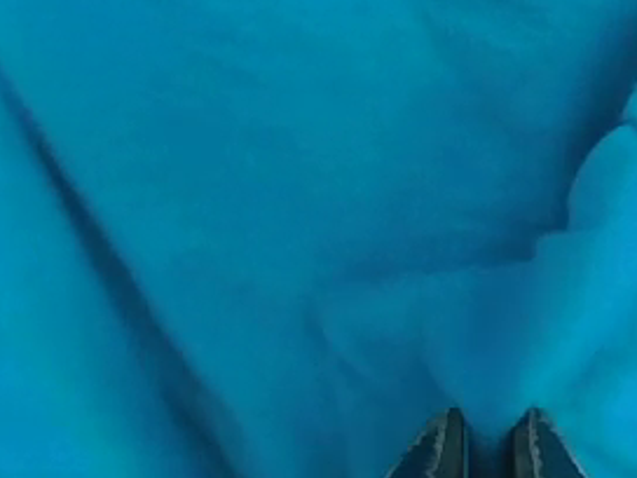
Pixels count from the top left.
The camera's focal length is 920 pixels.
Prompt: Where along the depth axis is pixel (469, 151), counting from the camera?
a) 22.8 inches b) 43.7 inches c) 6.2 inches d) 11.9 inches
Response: c

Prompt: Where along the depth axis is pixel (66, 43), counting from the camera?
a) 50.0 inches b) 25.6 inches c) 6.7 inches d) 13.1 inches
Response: c

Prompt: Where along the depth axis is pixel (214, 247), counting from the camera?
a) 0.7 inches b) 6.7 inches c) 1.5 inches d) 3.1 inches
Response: b

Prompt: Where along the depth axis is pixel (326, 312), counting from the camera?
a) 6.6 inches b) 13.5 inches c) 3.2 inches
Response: a

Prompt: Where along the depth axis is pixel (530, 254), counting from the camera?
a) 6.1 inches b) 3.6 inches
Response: a

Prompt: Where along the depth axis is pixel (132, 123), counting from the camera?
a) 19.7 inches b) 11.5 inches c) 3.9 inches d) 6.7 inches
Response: d

